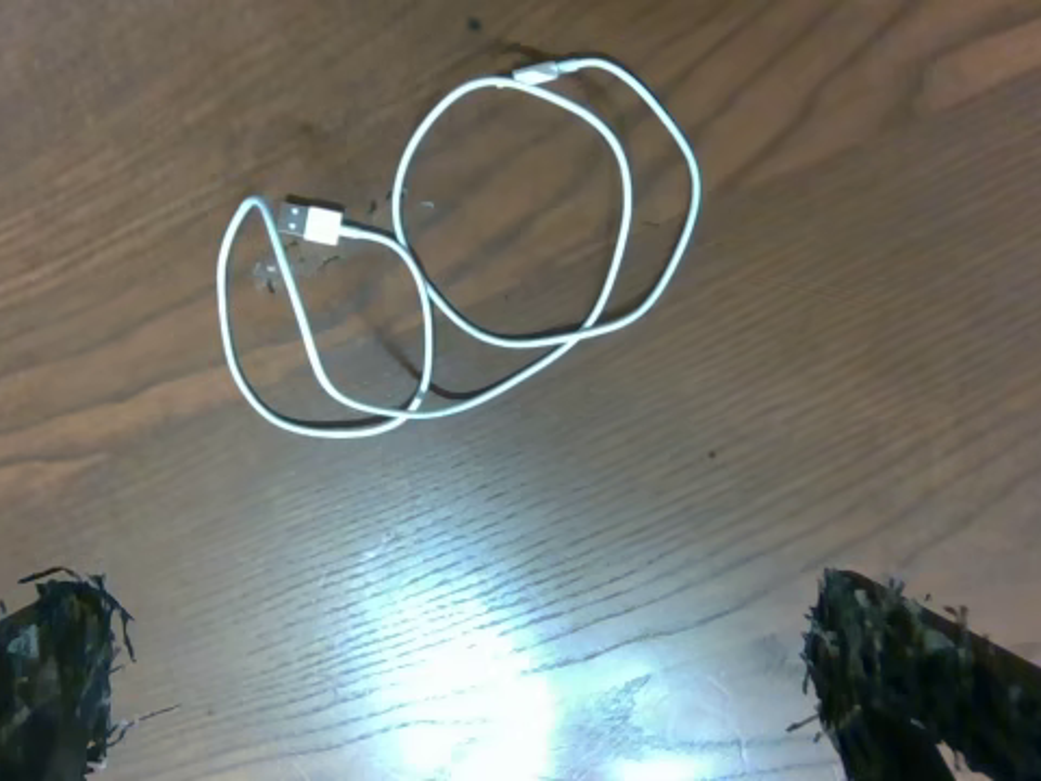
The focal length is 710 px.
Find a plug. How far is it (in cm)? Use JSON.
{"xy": [309, 220], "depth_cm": 28.9}
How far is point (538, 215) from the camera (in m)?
0.283
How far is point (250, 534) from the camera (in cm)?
31.6
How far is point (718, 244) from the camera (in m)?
0.278
